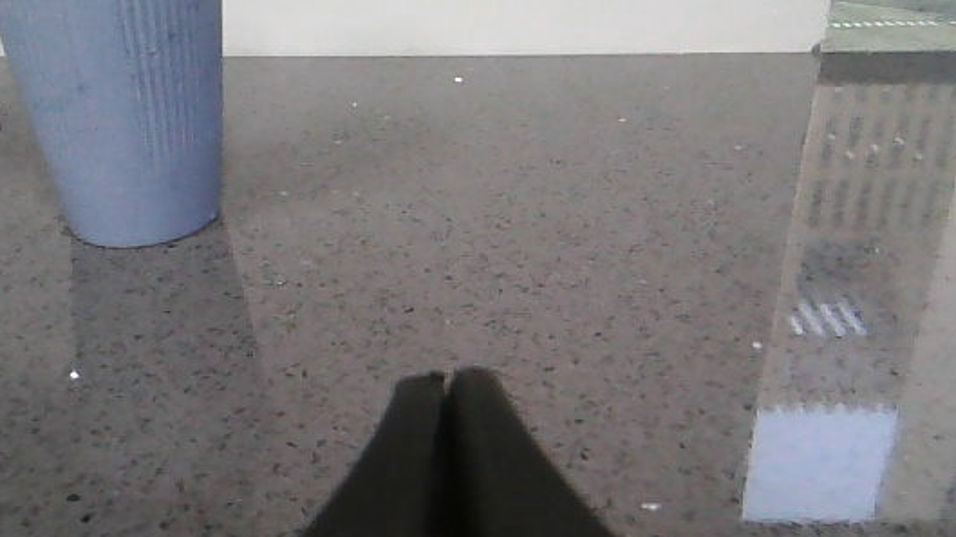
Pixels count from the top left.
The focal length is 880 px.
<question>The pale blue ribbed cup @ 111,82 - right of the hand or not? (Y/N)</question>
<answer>N</answer>
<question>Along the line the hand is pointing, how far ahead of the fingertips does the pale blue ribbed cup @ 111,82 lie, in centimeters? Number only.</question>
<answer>19.2</answer>
